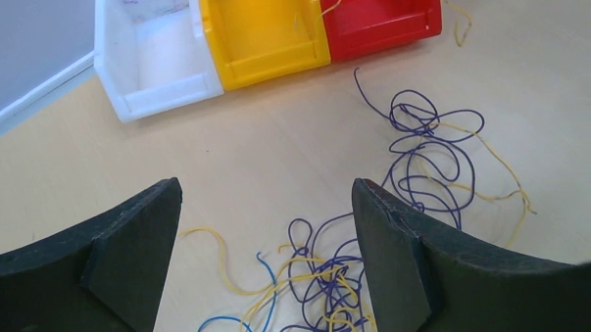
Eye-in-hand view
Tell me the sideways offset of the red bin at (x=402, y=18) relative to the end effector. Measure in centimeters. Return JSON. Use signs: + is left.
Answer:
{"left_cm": -13.5}
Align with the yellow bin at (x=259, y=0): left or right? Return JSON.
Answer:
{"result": "left"}
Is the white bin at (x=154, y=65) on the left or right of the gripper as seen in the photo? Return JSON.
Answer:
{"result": "left"}
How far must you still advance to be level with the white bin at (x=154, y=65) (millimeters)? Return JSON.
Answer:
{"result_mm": 302}
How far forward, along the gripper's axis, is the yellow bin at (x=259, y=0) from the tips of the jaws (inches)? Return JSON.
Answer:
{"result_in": 15.0}
